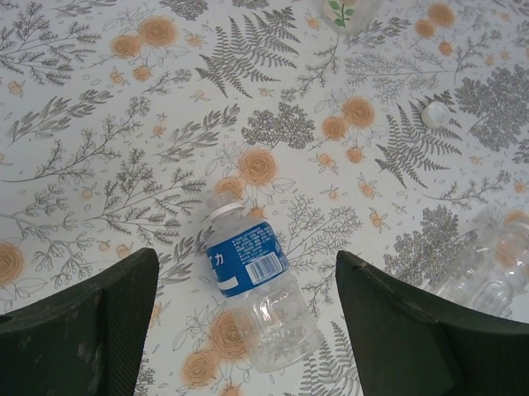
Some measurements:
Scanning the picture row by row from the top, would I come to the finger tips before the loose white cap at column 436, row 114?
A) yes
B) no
B
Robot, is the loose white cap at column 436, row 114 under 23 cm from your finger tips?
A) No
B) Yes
A
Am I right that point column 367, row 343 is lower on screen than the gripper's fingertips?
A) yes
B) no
A
